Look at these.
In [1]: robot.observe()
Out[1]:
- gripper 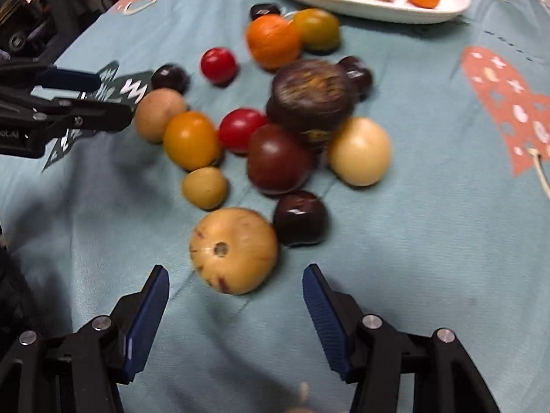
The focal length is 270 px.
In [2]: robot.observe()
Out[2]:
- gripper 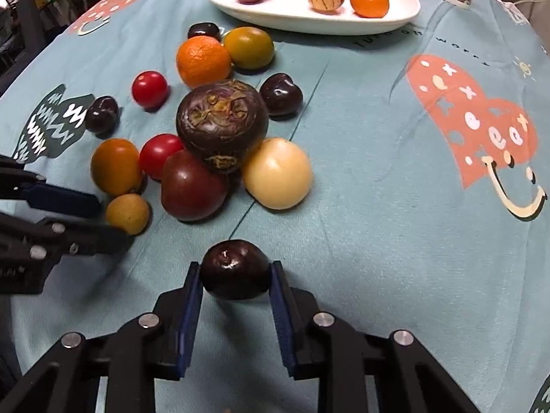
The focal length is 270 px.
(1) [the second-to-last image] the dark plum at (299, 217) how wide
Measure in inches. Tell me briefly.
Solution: Roughly 1.1 in.
